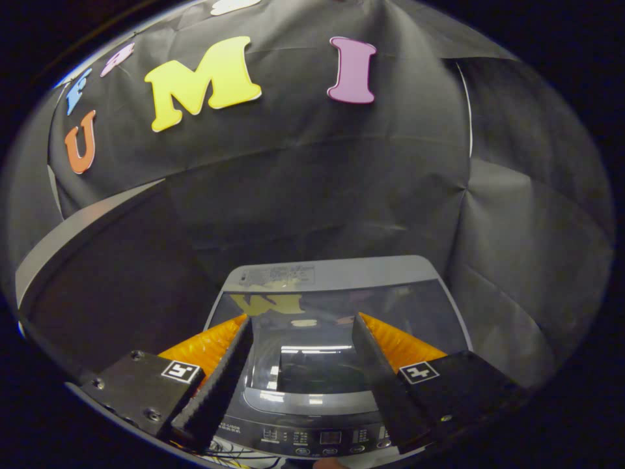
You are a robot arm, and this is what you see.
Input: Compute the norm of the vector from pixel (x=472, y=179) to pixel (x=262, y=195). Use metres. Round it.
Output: 0.64 m.
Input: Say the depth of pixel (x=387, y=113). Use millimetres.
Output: 463 mm.
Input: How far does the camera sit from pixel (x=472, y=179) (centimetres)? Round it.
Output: 46 cm.
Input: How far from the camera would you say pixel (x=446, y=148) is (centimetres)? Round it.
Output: 47 cm.
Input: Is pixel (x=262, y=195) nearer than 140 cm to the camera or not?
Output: Yes.
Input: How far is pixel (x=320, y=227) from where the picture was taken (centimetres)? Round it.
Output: 67 cm.
